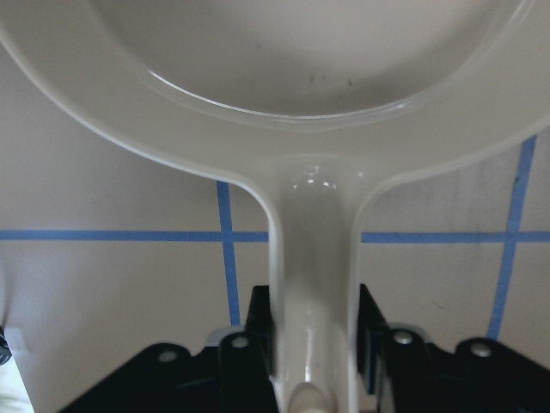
Is the surface at x=146, y=360 further away from the camera than the surface at x=87, y=342? Return a boolean. -> false
The surface at x=316, y=249 closer than the surface at x=226, y=70? Return a boolean. -> true
As seen in the photo, which lies farther from the camera: the surface at x=339, y=293 or the surface at x=37, y=174? -> the surface at x=37, y=174
Let me check the distance from the surface at x=339, y=293 to the surface at x=37, y=174. -> roughly 30.4 cm
If I'm looking through this camera, how far away is the surface at x=71, y=151? -> roughly 32.6 cm
